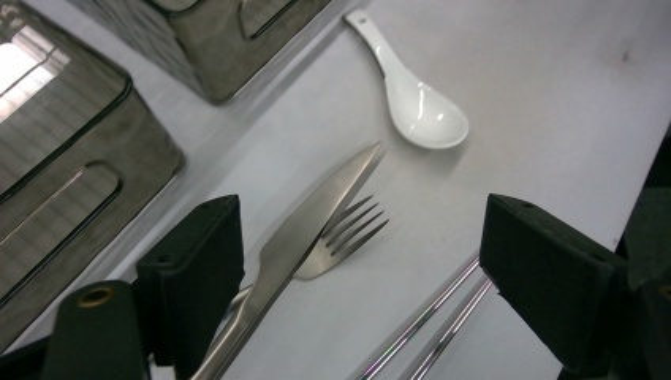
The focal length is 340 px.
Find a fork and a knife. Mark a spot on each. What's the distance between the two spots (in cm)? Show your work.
Fork: pixel (334, 249), depth ≈ 19.9 cm
Knife: pixel (285, 250), depth ≈ 19.4 cm
Difference across the image ≈ 2.8 cm
Depth difference = 19.9 − 19.4 = 0.5 cm
Straight-line distance = √(difference across the image² + depth difference²) = √(2.8² + 0.5²) = 2.8 cm
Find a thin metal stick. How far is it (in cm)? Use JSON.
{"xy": [423, 315], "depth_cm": 19.0}
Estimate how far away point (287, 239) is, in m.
0.197
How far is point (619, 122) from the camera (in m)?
0.240
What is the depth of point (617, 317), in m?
0.064
